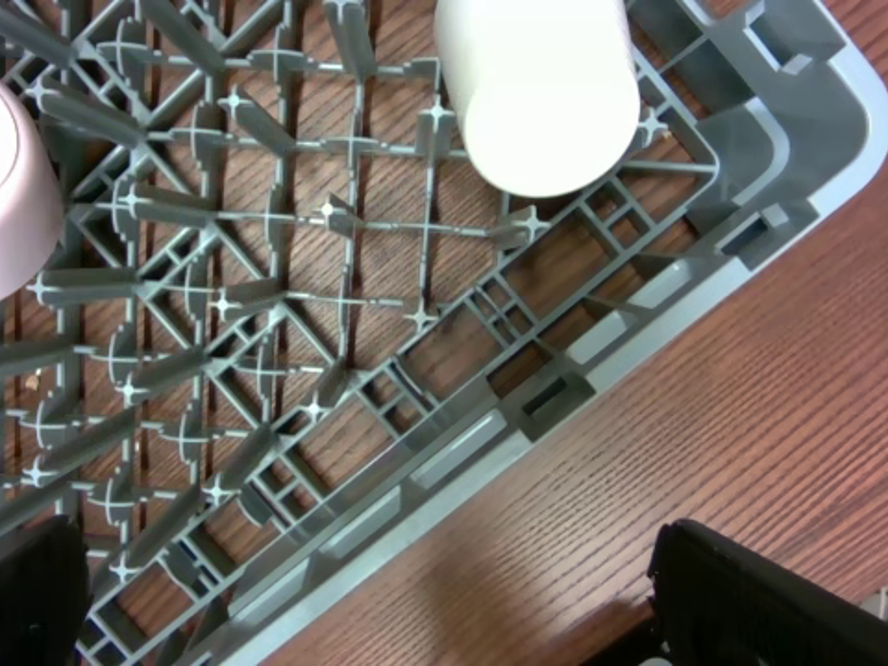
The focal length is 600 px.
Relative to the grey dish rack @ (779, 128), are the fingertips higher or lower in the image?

Lower.

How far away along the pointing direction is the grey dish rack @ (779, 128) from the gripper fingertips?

Around 0.175 m.

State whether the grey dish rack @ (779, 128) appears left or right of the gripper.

Right.

